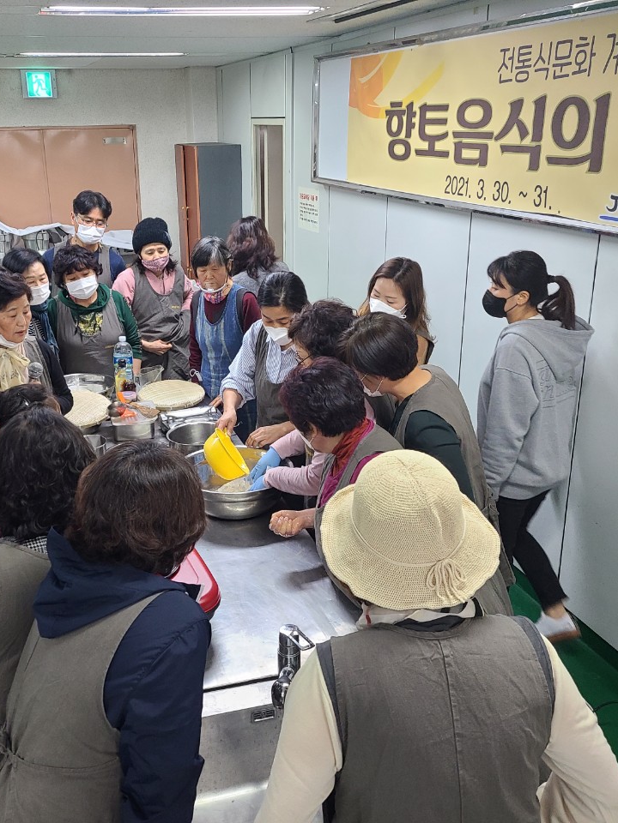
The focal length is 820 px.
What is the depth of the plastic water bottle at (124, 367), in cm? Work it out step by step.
Edges: (122, 335), (125, 399)
Actual span ≈ 30.1 cm
Apparent span = √((125 - 122)² + (399 - 335)²) = 64 px
Depth = focal length · actual span / apparent span = 820 · 30.1 / 64 = 385.7 cm
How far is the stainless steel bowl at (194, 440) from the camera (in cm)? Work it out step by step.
Edges: (168, 443), (215, 426)
Actual span ≈ 18.7 cm
Apparent span = √((215 - 168)² + (443 - 426)²) = 50 px
Depth = focal length · actual span / apparent span = 820 · 18.7 / 50 = 306.7 cm
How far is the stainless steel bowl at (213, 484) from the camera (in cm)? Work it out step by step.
Edges: (187, 455), (279, 499)
Actual span ≈ 33.9 cm
Apparent span = √((279 - 187)² + (499 - 455)²) = 102 px
Depth = focal length · actual span / apparent span = 820 · 33.9 / 102 = 272.5 cm
